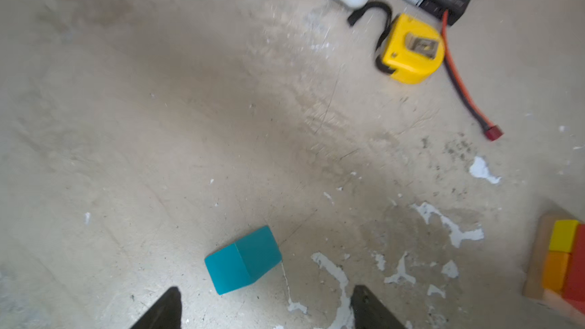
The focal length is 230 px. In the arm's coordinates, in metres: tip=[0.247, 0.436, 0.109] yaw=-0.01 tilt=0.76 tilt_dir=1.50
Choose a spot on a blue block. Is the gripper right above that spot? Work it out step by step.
Blue block: pixel (241, 262)
Going straight down, the gripper lands at: (258, 276)
Offset right in the image ≈ -0.012 m
Offset up in the image ≈ 0.010 m
Image right, in the arm's axes = (cos(yaw), sin(yaw)) = (cos(-0.01), sin(-0.01)) = (1.000, -0.010)
Image up, in the arm's axes = (-sin(yaw), cos(yaw)) = (0.010, 1.000)
Move = offset right × image right + offset up × image up = -0.012 × (1.000, -0.010) + 0.010 × (0.010, 1.000) = (-0.012, 0.010) m
Target = tip + move = (0.247, 0.436) + (-0.012, 0.010) = (0.235, 0.446) m
Length of the move = √((-0.012)² + 0.010²) = 0.016 m
Lined up (within 0.02 m)? 0.016 < 0.02, so yes
